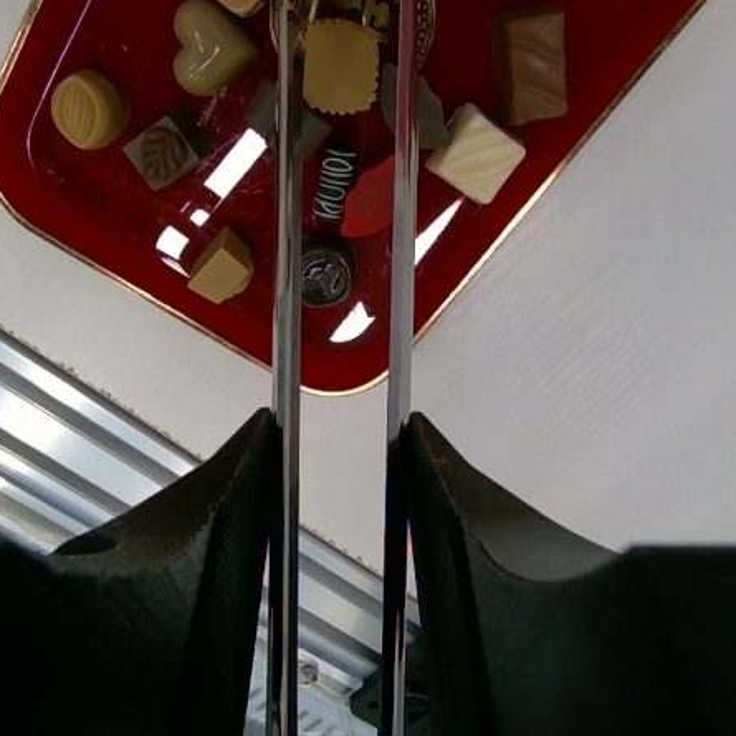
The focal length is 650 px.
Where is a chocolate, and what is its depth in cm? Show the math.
Location: (526, 37)
Opposite edges: (526, 11), (539, 119)
Span in pixels = sqrt((539 - 526)**2 + (119 - 11)**2) = 109 px
Physical span ~ 3.3 cm
Distance = focal length * physical span / span in pixels = 650 * 3.3 / 109 = 19.7 cm
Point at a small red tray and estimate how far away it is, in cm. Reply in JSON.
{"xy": [105, 5], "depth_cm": 20.8}
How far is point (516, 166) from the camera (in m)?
0.231
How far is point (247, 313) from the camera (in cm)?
25.4
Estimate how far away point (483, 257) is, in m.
0.234
